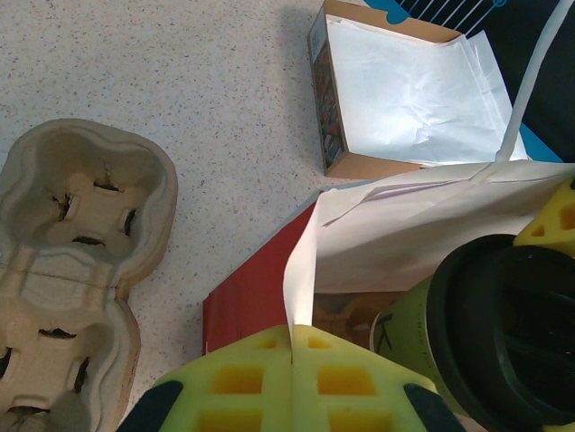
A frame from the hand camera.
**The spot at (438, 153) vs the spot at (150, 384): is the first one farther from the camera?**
yes

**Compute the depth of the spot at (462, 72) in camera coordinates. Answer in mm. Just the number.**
461

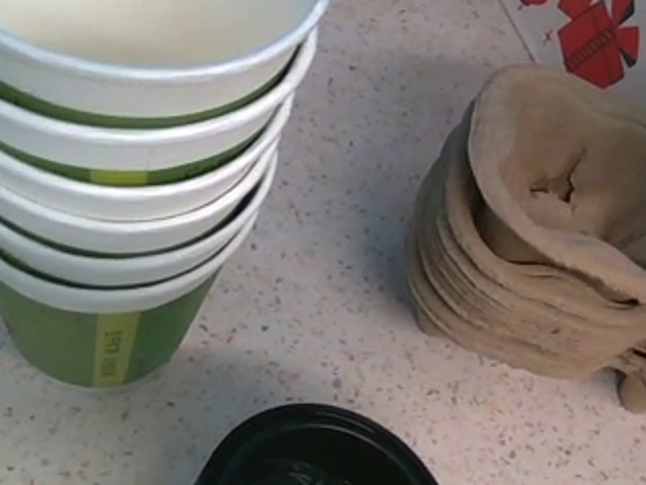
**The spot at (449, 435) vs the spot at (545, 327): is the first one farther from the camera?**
yes

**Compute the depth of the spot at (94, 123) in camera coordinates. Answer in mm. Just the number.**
165

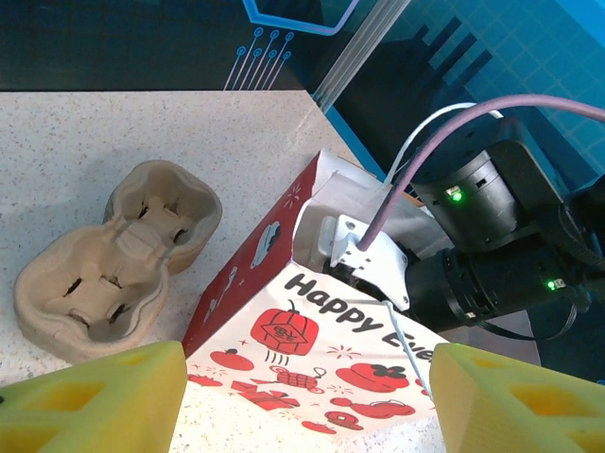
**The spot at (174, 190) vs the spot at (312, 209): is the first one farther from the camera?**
yes

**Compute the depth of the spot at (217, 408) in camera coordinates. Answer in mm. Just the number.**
389

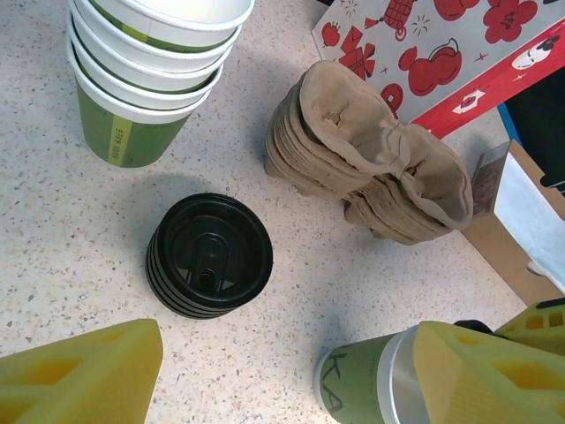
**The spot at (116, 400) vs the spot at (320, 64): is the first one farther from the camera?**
no

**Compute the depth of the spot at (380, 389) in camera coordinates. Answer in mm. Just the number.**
227

